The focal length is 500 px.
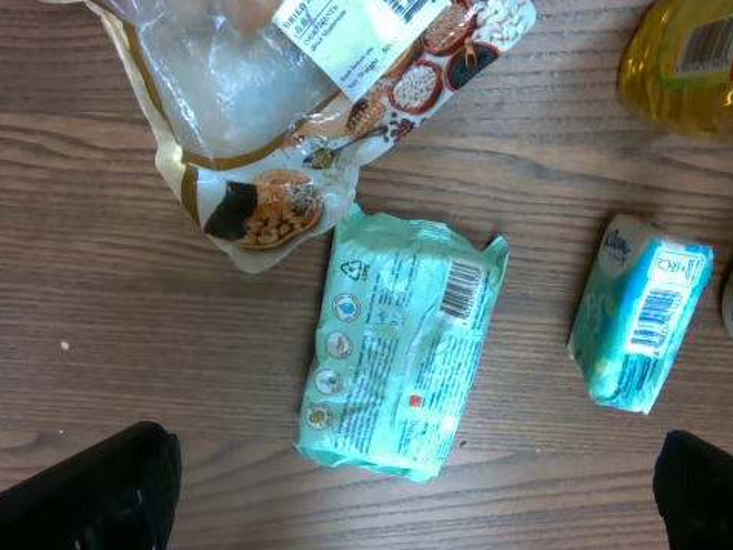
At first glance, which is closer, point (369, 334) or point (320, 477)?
point (369, 334)

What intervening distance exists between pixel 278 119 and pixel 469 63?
7.2 centimetres

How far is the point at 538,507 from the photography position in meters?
0.28

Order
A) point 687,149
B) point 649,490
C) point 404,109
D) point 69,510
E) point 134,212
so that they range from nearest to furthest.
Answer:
point 69,510 < point 404,109 < point 687,149 < point 134,212 < point 649,490

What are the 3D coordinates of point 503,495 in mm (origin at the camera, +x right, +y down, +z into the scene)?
(78, 125, 275)

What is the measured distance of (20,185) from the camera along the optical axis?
0.780ft

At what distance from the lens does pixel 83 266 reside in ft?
0.81

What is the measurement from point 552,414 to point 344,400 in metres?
0.11

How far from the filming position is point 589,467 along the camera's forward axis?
26.6 cm

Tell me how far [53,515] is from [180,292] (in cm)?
18.6

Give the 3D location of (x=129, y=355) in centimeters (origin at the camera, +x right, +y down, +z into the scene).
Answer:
(-11.8, 4.1, 26.2)

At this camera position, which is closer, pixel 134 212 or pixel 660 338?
pixel 660 338

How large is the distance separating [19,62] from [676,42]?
0.851 feet

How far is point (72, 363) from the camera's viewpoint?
26.5 centimetres

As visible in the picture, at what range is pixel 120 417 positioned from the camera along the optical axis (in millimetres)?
274

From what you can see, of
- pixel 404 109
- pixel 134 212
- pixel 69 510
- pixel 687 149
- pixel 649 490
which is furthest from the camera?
pixel 649 490

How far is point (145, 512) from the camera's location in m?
0.09

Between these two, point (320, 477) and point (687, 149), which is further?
point (320, 477)

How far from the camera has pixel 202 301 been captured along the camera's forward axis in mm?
250

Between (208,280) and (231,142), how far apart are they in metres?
0.08

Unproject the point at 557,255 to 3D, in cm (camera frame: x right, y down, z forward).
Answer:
(9.1, -0.9, 23.1)

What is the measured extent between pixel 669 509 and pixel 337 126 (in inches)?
6.08

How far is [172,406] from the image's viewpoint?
10.62 inches
